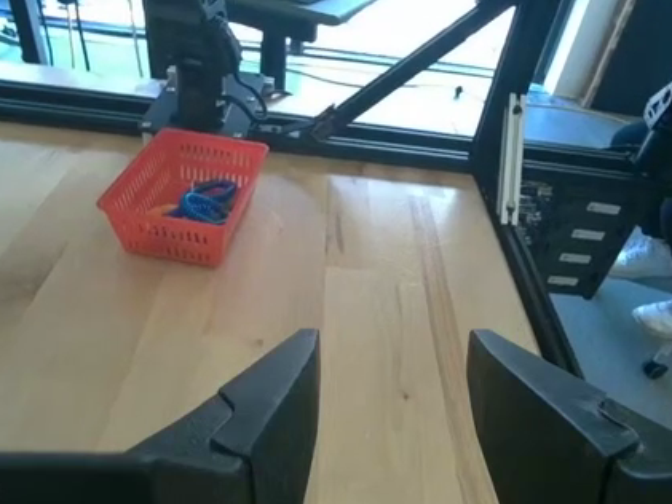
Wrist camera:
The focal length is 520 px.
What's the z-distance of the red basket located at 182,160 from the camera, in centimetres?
Roughly 55.8 cm.

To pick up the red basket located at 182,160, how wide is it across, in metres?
Looks like 0.119 m.

